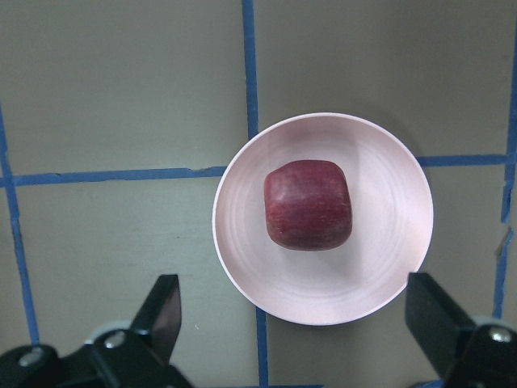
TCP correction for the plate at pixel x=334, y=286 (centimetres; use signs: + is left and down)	-5.2, 9.6
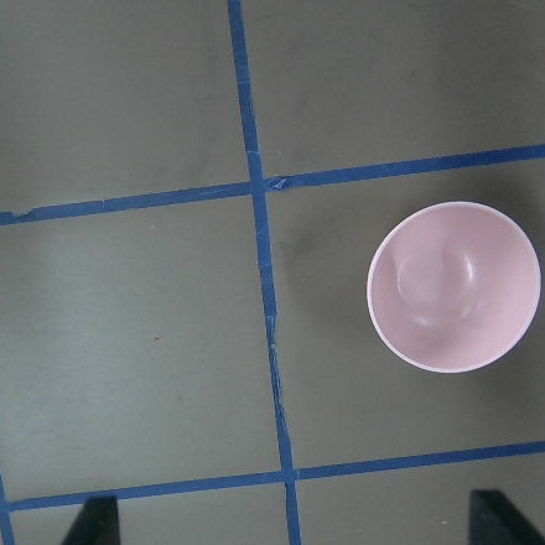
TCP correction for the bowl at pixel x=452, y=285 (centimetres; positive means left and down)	-14.4, -3.9
